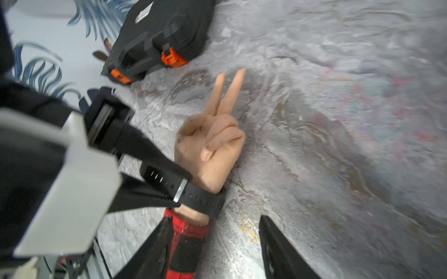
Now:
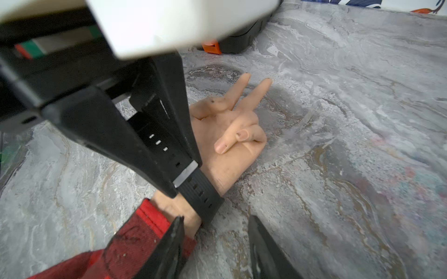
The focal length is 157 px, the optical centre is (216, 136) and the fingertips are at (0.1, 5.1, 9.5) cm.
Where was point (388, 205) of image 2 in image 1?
[342, 127]
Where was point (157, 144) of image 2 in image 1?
[155, 178]
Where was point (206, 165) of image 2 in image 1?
[197, 175]
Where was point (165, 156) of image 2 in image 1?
[163, 183]
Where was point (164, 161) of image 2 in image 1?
[164, 187]
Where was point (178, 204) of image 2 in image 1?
[185, 207]
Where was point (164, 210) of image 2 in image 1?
[179, 212]
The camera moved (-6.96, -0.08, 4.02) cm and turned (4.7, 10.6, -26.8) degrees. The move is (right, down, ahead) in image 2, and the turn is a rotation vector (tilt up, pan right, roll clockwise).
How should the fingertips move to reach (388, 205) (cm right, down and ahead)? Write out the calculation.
Same point in image 1: (342, 127)
Lens distortion: small
Without the rotation = (342, 127) rotated by (-4.7, -10.6, 26.8) degrees = (291, 185)
Shift in x = 291 - 388 = -97 px
Pixels from centre = 291 - 216 = 75 px
Depth = (focal length * move right - pixels from centre * move ahead) / shift = (157 * (-6.96) - 75 * 4.02) / (-97) = (-1092.72 - 301.5) / (-97) = -1394.22 / (-97) = 14.4 cm
Right of the camera: about 15.9 cm
Down from the camera: about 5.9 cm
From the fingertips = (right, down, depth) - fingertips = (15.9, 5.9, 14.4) - (0.1, 5.1, 9.5) = (15.8, 0.8, 4.9) cm
Between the fingers? no
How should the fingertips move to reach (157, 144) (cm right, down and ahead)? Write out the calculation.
Same point in image 1: (155, 178)
Lens distortion: small
Without the rotation = (155, 178) rotated by (-4.7, -10.6, 26.8) degrees = (100, 153)
Shift in x = 100 - 157 = -57 px
Pixels from centre = 100 - 216 = -116 px
Depth = (focal length * move right - pixels from centre * move ahead) / shift = (157 * (-6.96) - (-116) * 4.02) / (-57) = (-1092.72 - (-466.32)) / (-57) = -626.4 / (-57) = 11.0 cm
Right of the camera = (x - centre x) * depth / focal length = (157 - 216) * 11.0 / 157 = -4.1 cm
Down from the camera = (y - centre y) * depth / focal length = (144 - 136) * 11.0 / 157 = 0.6 cm
From the fingertips = (right, down, depth) - fingertips = (-4.1, 0.6, 11.0) - (0.1, 5.1, 9.5) = (-4.2, -4.5, 1.5) cm
Between the fingers? no
